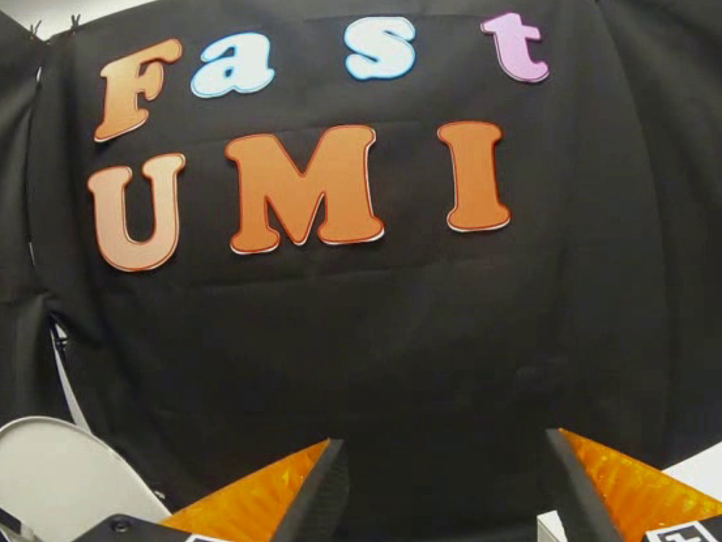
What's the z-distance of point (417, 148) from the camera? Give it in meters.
1.106
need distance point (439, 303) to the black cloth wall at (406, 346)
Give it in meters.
0.156
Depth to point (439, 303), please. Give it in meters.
1.097
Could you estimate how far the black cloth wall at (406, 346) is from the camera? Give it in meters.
1.103
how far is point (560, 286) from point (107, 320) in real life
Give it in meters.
1.384
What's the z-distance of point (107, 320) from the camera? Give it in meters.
1.200
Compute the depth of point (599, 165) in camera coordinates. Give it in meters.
1.095
